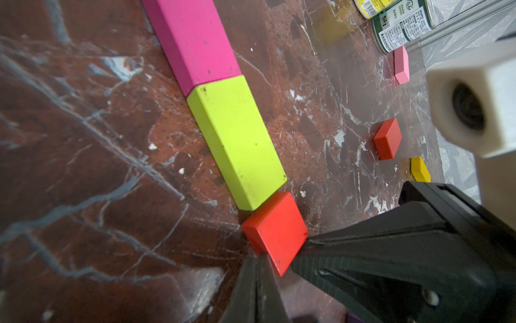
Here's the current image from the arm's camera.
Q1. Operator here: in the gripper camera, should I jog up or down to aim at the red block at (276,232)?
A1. up

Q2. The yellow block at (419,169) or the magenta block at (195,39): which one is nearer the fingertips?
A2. the magenta block

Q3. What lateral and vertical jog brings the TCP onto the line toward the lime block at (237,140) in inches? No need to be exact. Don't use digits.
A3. left by zero inches, up by two inches

